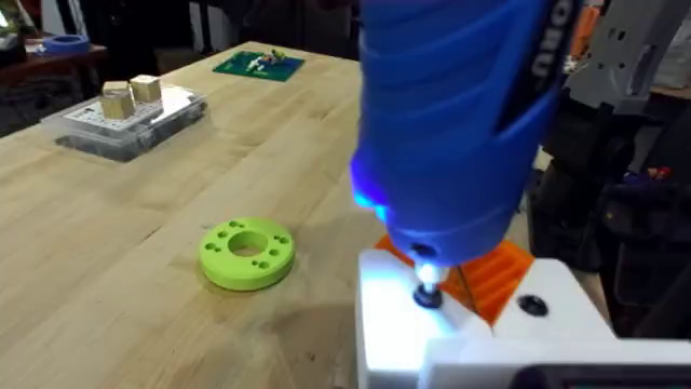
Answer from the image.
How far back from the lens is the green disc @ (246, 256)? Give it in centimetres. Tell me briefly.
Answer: From where the picture was taken, the green disc @ (246, 256) is about 38.6 cm away.
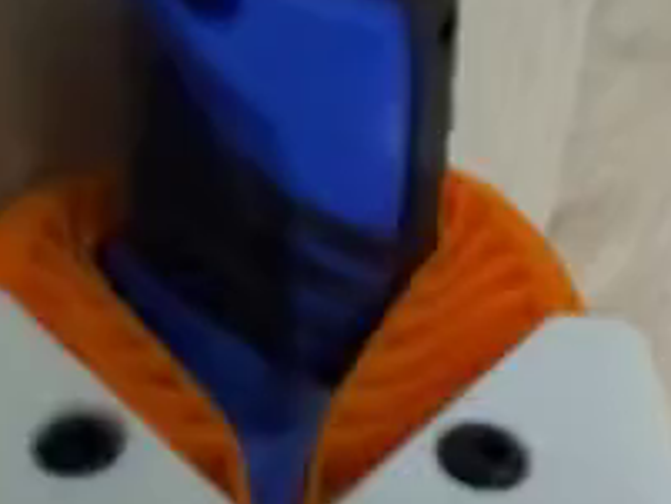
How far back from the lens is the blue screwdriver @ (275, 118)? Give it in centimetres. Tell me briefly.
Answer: From where the picture was taken, the blue screwdriver @ (275, 118) is about 15.5 cm away.
